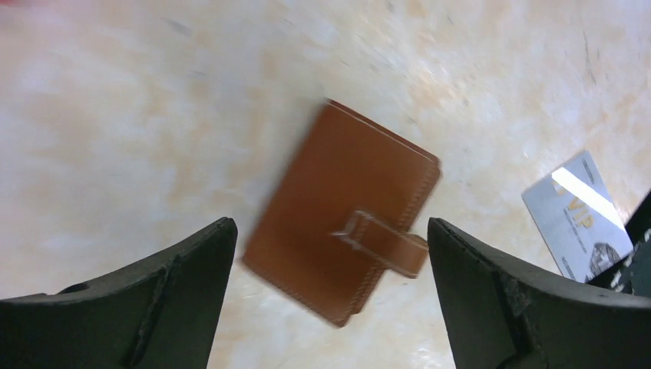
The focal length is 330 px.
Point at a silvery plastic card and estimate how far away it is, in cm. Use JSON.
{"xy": [577, 214], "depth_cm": 22.1}
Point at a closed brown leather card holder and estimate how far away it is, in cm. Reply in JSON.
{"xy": [342, 211], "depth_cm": 16.7}
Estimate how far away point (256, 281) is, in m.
0.200
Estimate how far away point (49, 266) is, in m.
0.183
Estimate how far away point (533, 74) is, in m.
0.200
